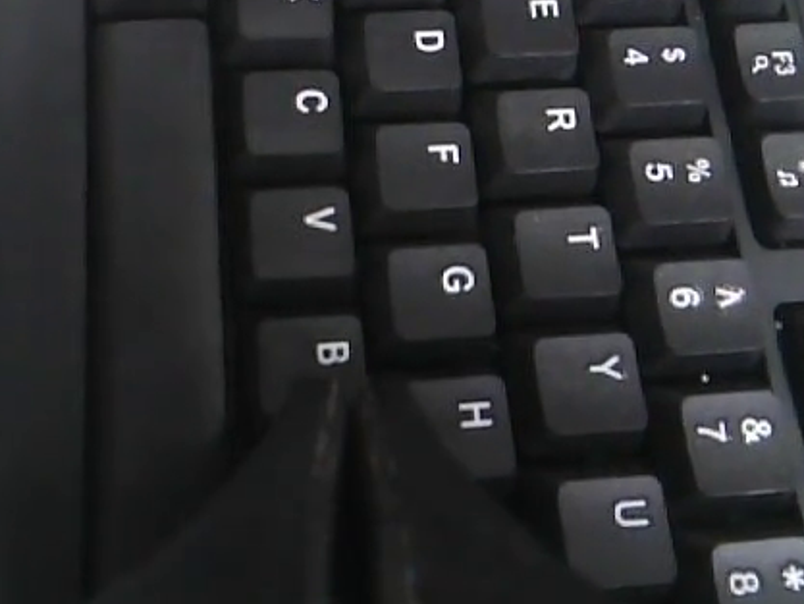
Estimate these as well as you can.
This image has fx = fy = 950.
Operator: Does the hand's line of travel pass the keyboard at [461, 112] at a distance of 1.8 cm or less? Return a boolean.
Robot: false
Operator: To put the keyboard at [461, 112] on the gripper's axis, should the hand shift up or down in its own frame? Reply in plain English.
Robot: In the gripper's frame, the vertical direction toward the keyboard at [461, 112] is up.
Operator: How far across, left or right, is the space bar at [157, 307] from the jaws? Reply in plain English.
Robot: Relative to the jaws, the side-to-side position of the space bar at [157, 307] is 2.6 cm to the left.
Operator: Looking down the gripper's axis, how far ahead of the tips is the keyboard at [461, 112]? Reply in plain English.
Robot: The fingertips would draw even with the keyboard at [461, 112] after a forward move of 4.1 cm.
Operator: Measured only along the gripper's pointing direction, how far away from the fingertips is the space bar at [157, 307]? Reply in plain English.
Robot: Only counting the approach direction, the space bar at [157, 307] is forward of the fingertip plane by 1.7 cm.
